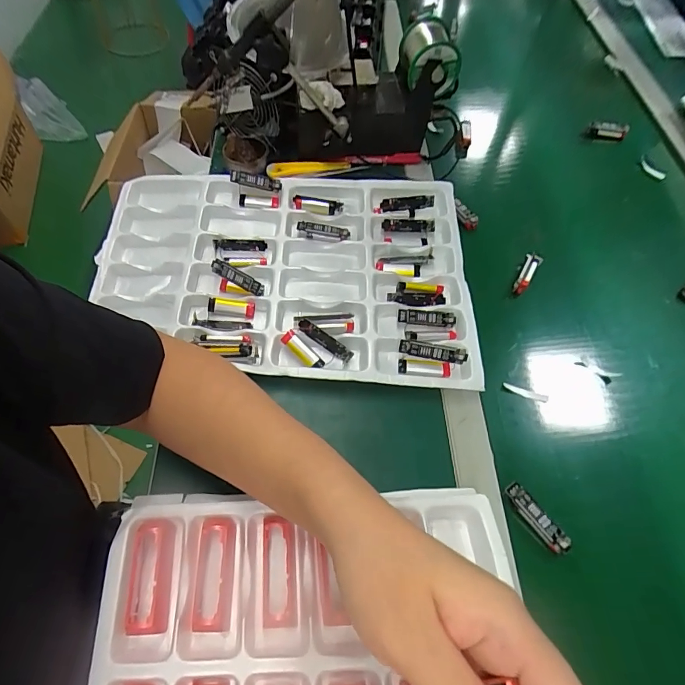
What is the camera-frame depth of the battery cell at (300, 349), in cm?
45.8
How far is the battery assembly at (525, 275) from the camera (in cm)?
53.4
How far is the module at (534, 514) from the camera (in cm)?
38.9
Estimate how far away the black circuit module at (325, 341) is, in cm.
46.8
